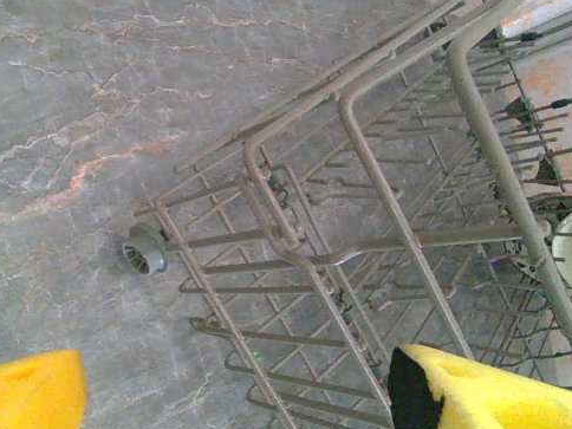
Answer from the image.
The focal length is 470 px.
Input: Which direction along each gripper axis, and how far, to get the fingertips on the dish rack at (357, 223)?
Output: right: 11.9 cm, then down: 14.8 cm, then forward: 33.0 cm
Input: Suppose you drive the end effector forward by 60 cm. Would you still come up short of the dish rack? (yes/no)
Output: no
